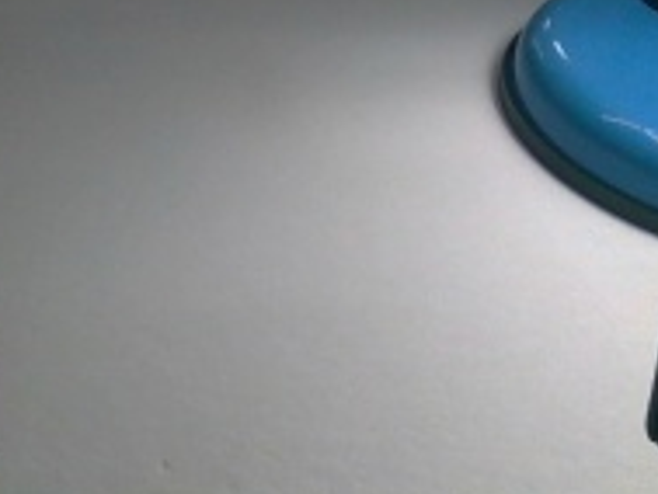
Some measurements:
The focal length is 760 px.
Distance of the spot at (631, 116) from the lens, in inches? about 9.8in
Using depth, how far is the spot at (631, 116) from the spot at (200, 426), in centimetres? about 16.6cm
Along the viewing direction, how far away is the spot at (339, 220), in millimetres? about 227mm
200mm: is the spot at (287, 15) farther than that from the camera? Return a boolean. true
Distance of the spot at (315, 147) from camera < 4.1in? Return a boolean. false
